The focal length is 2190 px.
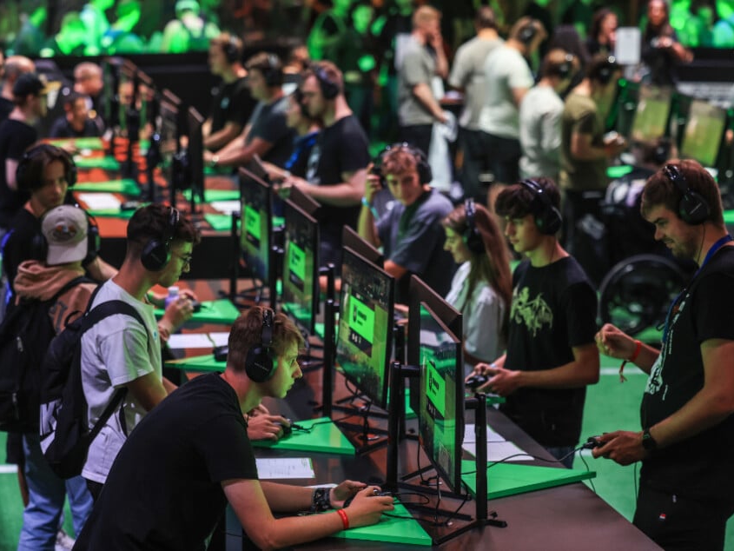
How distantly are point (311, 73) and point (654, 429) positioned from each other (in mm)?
6625

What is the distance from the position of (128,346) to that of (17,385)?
5.06 feet

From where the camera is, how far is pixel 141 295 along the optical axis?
693cm

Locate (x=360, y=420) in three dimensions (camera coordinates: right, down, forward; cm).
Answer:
(-2, 53, 797)

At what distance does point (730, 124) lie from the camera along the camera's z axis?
15068 millimetres

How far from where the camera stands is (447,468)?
246 inches

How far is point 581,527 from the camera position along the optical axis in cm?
625

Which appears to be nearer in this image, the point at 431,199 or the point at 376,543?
the point at 376,543

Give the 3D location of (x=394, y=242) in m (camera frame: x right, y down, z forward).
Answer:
(0.14, -0.16, 10.76)

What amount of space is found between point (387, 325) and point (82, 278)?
1526mm

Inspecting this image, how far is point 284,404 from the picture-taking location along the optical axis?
8336mm

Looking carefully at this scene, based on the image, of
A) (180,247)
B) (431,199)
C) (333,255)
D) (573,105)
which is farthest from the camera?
(573,105)

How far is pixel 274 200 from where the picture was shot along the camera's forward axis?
12.2 metres

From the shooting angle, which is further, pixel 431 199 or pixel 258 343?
pixel 431 199

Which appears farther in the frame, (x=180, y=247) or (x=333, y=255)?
(x=333, y=255)

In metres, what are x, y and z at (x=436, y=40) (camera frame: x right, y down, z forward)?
(0.66, -2.22, 20.75)

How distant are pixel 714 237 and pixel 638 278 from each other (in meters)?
7.56

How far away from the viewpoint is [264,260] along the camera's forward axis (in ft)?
33.7

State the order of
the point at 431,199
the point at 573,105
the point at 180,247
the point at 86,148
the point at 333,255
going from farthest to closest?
the point at 86,148 > the point at 573,105 > the point at 333,255 > the point at 431,199 > the point at 180,247

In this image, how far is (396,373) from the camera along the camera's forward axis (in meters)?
6.61

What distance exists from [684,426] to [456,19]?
22798 mm

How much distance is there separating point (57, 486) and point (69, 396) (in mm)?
1236

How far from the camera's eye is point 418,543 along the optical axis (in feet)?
19.8
